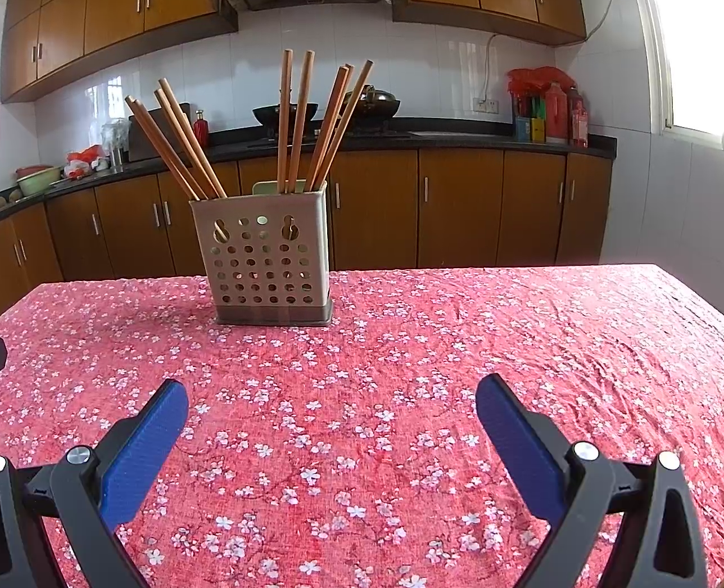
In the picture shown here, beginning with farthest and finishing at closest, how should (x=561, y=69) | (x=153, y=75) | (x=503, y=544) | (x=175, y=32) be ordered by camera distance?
(x=561, y=69)
(x=153, y=75)
(x=175, y=32)
(x=503, y=544)

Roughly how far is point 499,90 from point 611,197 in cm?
90.8

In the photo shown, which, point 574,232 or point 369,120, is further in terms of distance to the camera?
point 574,232

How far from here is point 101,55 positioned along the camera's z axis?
1.13m

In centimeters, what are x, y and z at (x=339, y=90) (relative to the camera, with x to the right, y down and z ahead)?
(-1.4, -15.3, 23.0)

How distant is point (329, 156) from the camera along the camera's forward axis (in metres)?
0.28

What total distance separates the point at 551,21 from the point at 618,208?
1082 mm

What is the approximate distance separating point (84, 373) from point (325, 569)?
0.30 meters

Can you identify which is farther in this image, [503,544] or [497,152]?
[497,152]

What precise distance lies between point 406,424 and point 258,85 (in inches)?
75.26

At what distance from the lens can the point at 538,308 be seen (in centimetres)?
38.5

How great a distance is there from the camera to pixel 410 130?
1799 mm

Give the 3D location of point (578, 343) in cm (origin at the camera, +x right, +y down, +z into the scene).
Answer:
(23.3, 5.5, 31.8)

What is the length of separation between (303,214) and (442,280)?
0.750ft

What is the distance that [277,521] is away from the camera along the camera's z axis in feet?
0.55

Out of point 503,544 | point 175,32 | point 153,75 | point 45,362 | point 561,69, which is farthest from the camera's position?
point 561,69

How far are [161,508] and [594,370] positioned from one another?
369 mm

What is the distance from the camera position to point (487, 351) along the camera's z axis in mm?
315

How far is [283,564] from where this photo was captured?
14.2 centimetres

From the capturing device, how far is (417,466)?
0.21 metres

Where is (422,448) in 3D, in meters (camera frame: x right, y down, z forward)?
(0.043, 0.106, 0.220)

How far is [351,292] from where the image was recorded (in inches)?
16.81

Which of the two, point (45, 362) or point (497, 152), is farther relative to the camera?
point (497, 152)
